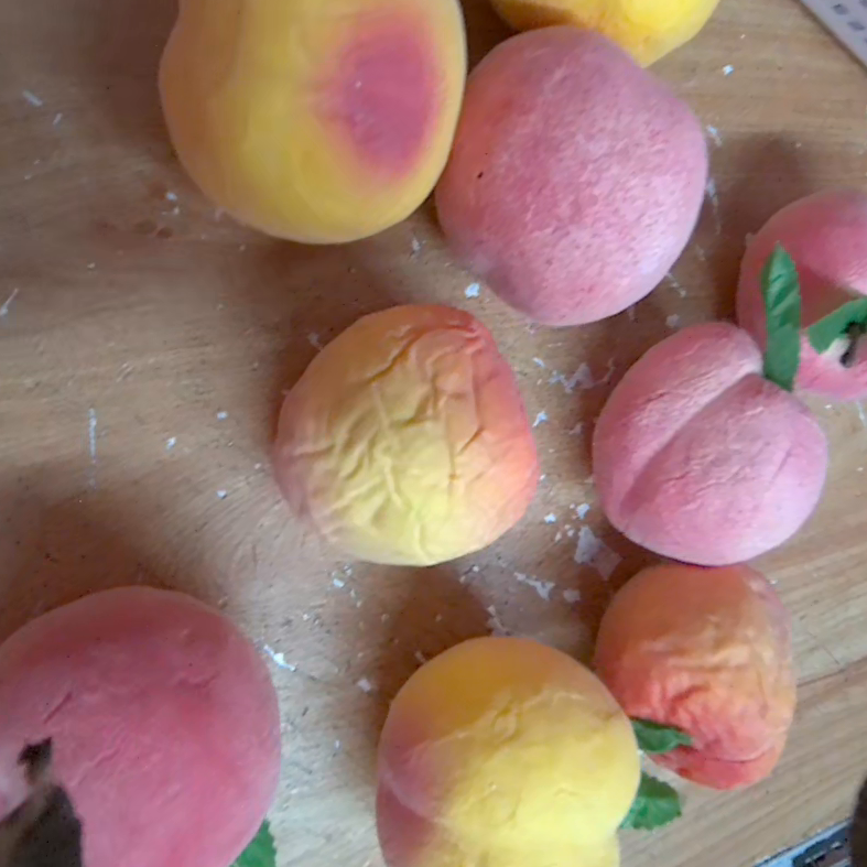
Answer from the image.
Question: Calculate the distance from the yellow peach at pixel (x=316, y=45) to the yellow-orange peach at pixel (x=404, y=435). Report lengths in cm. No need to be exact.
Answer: About 8 cm.

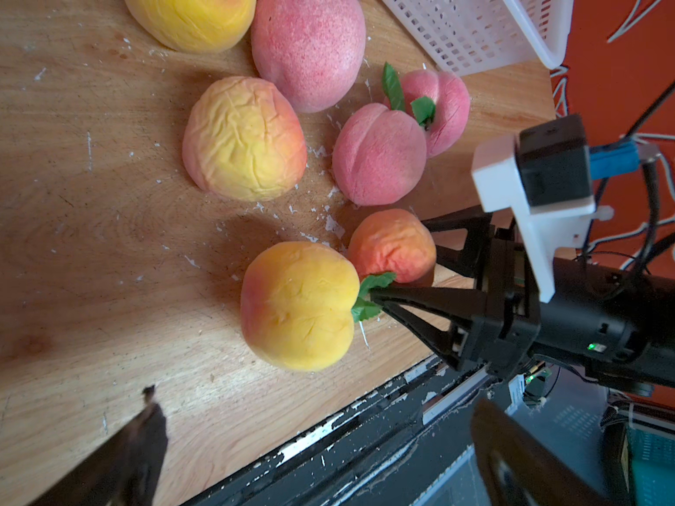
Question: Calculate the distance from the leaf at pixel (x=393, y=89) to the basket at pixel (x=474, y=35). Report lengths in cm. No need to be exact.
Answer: About 14 cm.

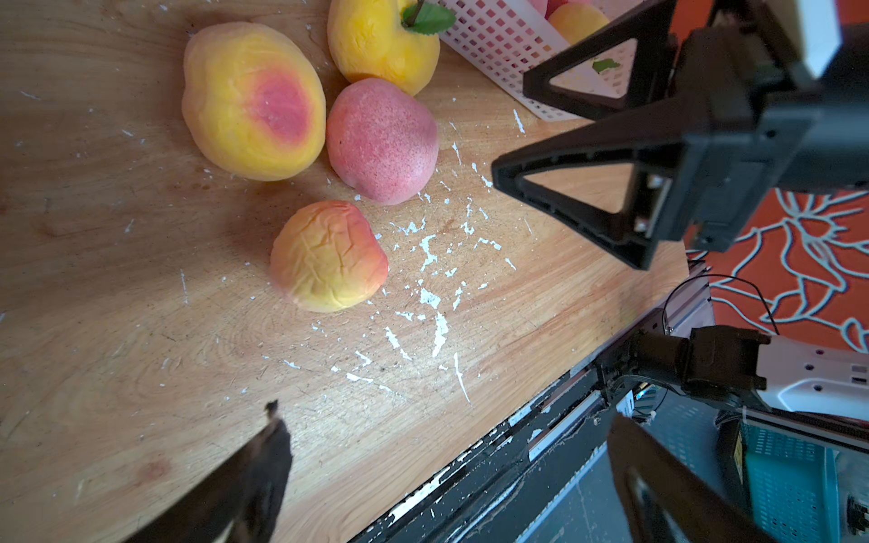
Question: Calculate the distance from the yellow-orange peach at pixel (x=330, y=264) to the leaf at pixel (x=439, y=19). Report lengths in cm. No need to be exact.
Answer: About 17 cm.

